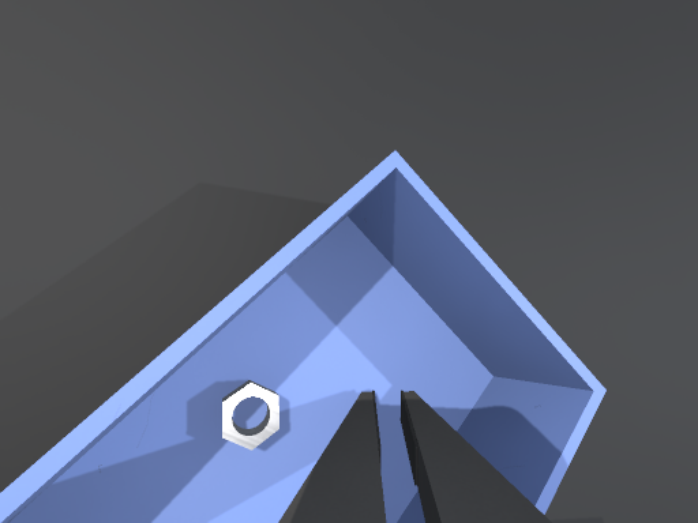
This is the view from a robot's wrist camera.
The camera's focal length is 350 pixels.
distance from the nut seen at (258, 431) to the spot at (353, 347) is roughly 3.2 centimeters
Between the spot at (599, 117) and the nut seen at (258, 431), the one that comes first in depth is the nut seen at (258, 431).
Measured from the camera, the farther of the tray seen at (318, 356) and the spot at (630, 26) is the spot at (630, 26).
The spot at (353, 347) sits 10.0 centimeters from the camera.
